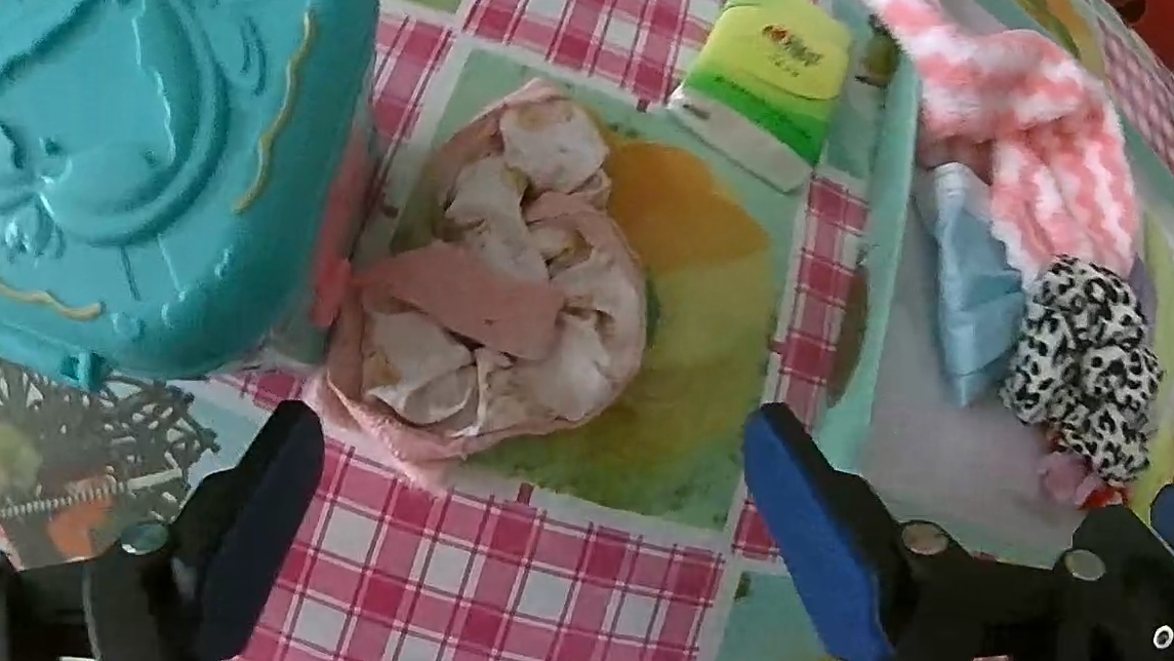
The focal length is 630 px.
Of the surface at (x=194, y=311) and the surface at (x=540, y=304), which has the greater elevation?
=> It's the surface at (x=194, y=311).
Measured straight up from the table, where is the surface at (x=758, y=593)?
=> It's 0.0 cm up.
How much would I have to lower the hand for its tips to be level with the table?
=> The tips are 3.0 cm up.
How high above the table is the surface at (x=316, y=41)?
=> Its height is 8.5 cm.
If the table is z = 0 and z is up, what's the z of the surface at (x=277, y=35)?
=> It's 8.6 cm up.
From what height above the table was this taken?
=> The camera is at 16.3 cm.
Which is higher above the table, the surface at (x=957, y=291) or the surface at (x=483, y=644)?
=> It's the surface at (x=957, y=291).
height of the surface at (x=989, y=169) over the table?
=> Its height is 2.3 cm.
